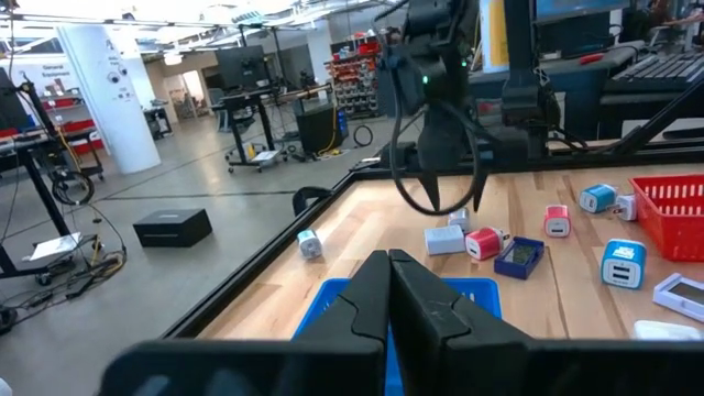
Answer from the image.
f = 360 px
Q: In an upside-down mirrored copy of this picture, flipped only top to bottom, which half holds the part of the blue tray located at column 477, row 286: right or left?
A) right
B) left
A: A
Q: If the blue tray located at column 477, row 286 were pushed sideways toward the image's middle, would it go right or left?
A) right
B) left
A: B
